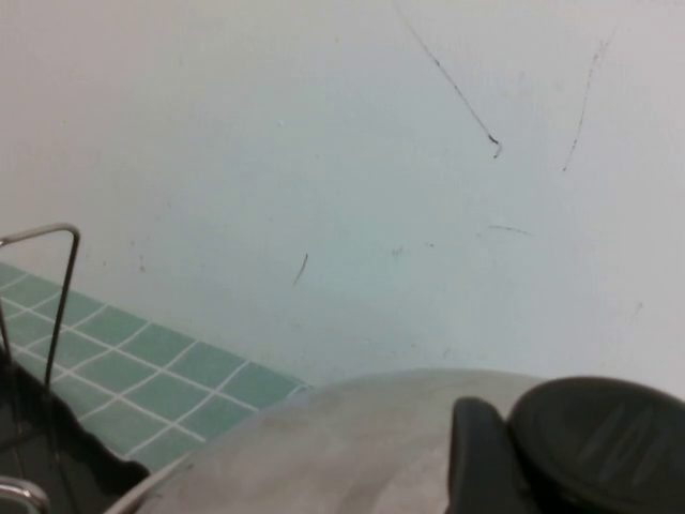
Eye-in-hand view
Depth estimate for the point at 419,151, please. (Unit: cm) A rough figure will do. Tell me briefly.
The depth is 37cm.
Guess how far the point at 119,440 is from the lens. (Unit: cm) A rough figure will do. Tell me briefly.
40cm, roughly.
Depth of the point at 537,161 minus depth of the point at 461,474 (cm)? A rough figure will do. Tell me briefly.
The gap is 25cm.
Give the depth of the point at 664,383 relative to the camera. (Unit: cm) A rough figure will do. Tell me briefly.
Approximately 35cm.
The point at 461,474 from the point at 95,391, distance (cm)? A rough figure will do. Tell me briefly.
Somewhere around 39cm.
How far does the point at 419,151 sit from the point at 664,383 (cm)? A rough figure will do. Tell me briefly.
That's roughly 18cm.
What's the 3D distance the point at 210,177 to the point at 537,161 (cm)? A rough figure will do. Tell me briefly.
Somewhere around 24cm.
Estimate depth: the point at 210,177. (Unit: cm) A rough figure will do. Tell me briefly.
Maybe 47cm.
